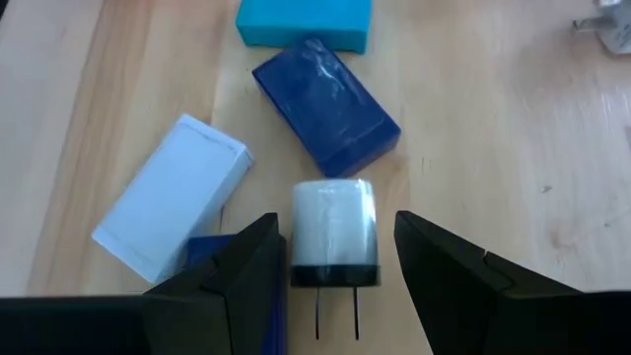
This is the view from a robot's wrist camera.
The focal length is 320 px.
**After turning the image a quarter turn clockwise, would the dark blue block at 347,131 sit above or below the white block at 163,212?**
Below

**If one sentence says the white block at 163,212 is not left of centre and another says the white block at 163,212 is not right of centre, which sentence is correct, the first or the second?**
The second

